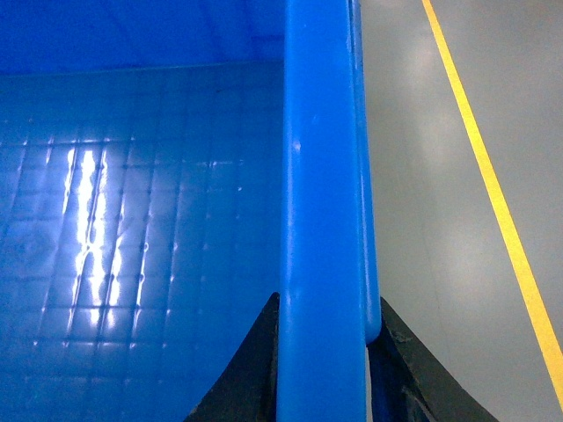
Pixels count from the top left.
**Question:** The point at column 297, row 156 is it farther from camera than the smooth floor at pixel column 132, row 221?
**Answer:** no

**Question:** How far into the scene is the point at column 214, row 79, counting from the camera?
**Answer:** approx. 26.6 cm

**Question:** Not the pixel distance, the real one: how far is the smooth floor at pixel column 132, row 221 from the point at column 201, row 197?
**Answer:** approx. 5.2 cm

